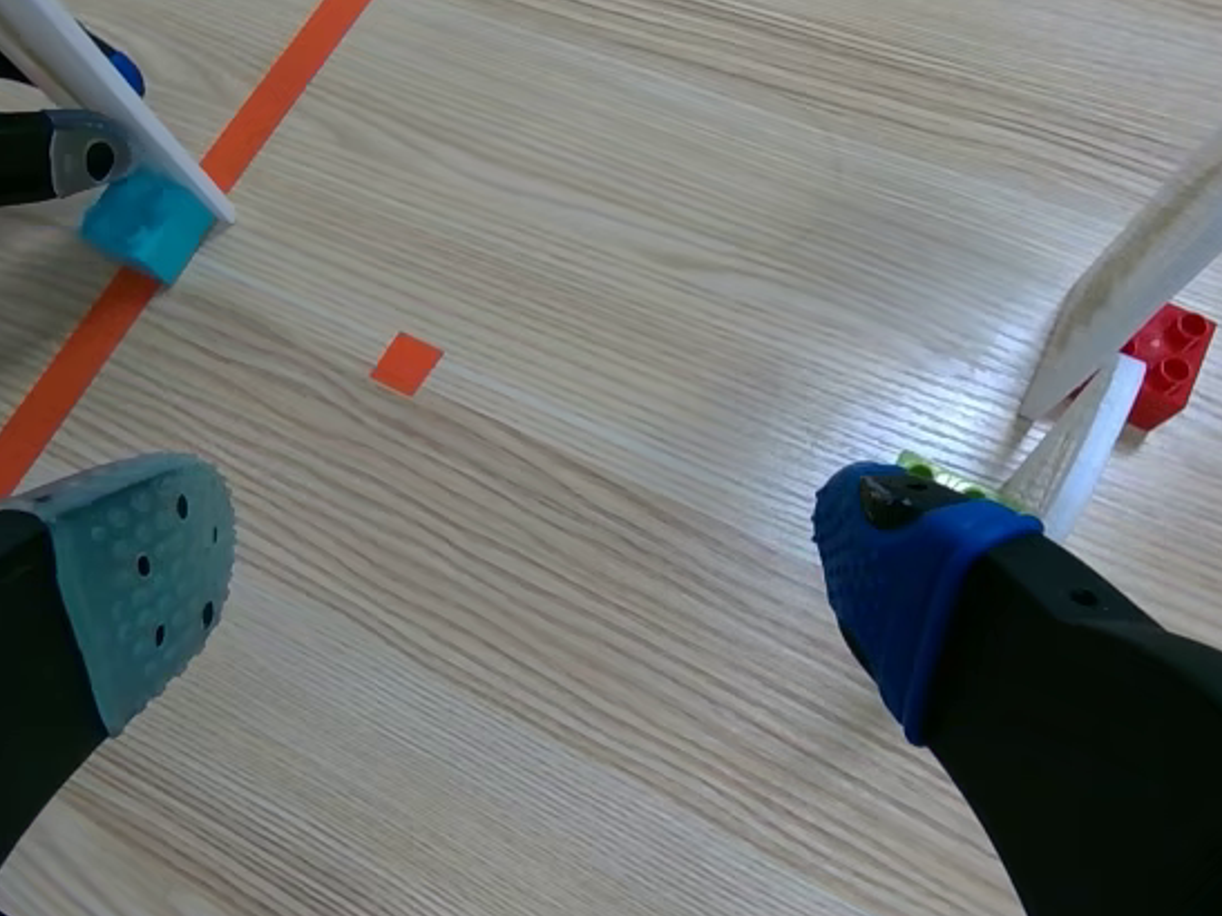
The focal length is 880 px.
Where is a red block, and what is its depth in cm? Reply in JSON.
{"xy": [1176, 340], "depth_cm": 26.6}
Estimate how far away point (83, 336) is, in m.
0.33
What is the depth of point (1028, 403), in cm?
27.9
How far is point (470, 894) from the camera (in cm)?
25.4
